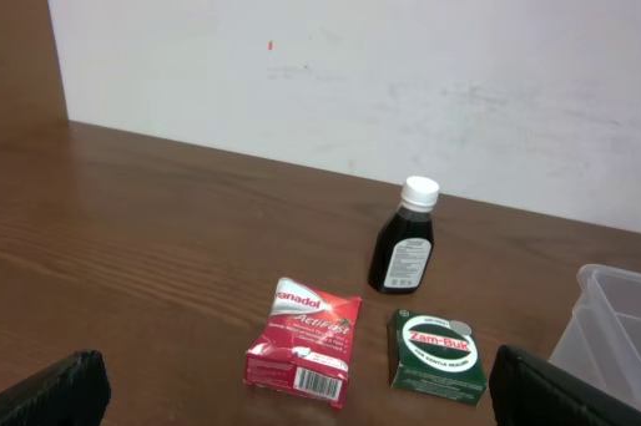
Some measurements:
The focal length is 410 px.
How much left-right adjustment before the fingers are lined up with the green Zam-Buk box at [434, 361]? Right by 0.10 m
Teleop check — nudging the hand 0.05 m forward, would it still be short of the container at [620, 349]? Yes
Quick one: depth of the red Panadol packet? 0.27 m
Approach-axis distance from fingertips to the white cap, please. 0.24 m
Tool tip moves 0.3 m along its heading. Still short of the green Zam-Buk box afterwards? No
Test item: indicate whether the white cap is located left or right of the gripper. Right
Are you pointing at the red Panadol packet closely enough that the miss is under 0.05 m? No
